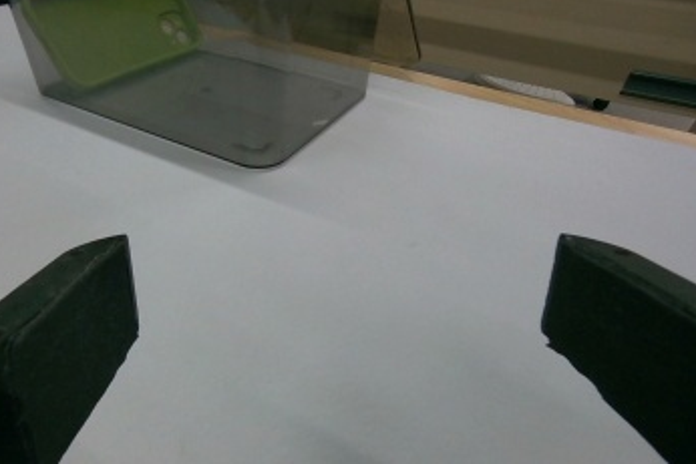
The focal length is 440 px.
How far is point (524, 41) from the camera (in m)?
1.231
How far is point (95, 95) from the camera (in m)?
0.302
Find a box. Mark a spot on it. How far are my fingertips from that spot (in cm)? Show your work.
Where the fingertips would meet: pixel (335, 247), depth ≈ 11.2 cm
Box: pixel (222, 65), depth ≈ 23.4 cm
Ahead = object depth - fingertip depth = 23.4 - 11.2 = 12.2 cm
Right of the fingertips ≈ -5.1 cm
Down from the fingertips ≈ -9.1 cm
Total distance = sqrt(ahead^2 + right^2 + down^2) = sqrt(12.2^2 + (-5.1)^2 + (-9.1)^2) = 16.1 cm
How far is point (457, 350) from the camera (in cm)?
17.2
